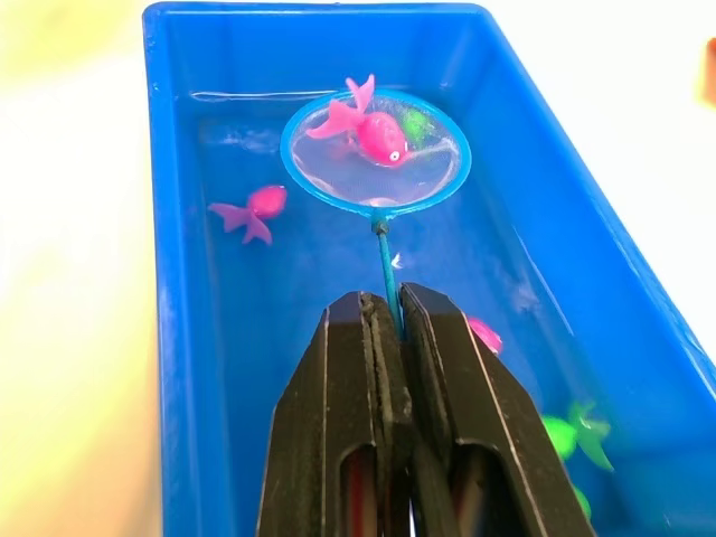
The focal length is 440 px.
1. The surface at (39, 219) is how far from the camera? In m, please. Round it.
0.24
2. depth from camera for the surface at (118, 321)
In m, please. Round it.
0.21
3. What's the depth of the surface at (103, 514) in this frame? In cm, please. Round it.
17
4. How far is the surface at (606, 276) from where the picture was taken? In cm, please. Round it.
19
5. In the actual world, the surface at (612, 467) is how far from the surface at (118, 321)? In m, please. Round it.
0.24
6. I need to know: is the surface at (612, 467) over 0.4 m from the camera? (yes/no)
no
